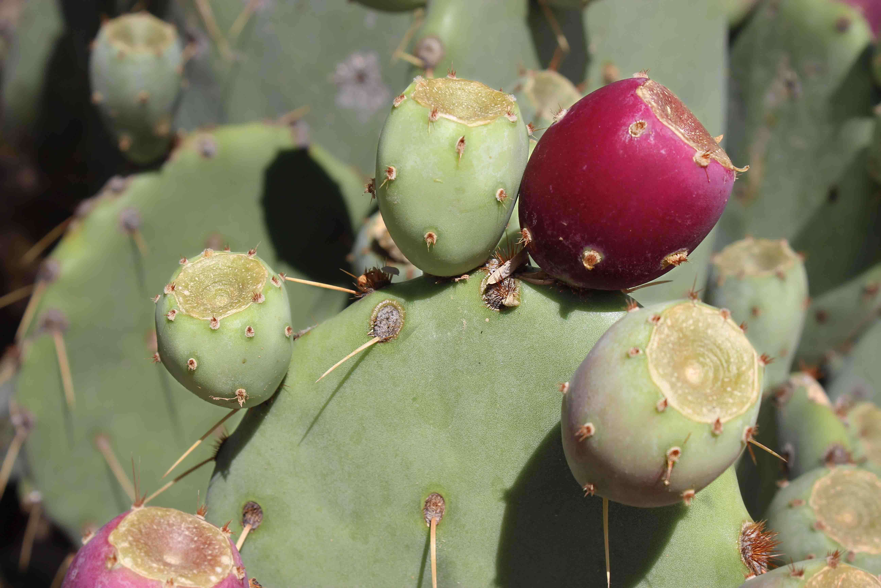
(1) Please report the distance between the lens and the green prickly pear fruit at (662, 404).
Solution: 0.247 m
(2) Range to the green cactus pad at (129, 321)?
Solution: 0.471 m
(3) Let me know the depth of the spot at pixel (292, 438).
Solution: 0.315 m
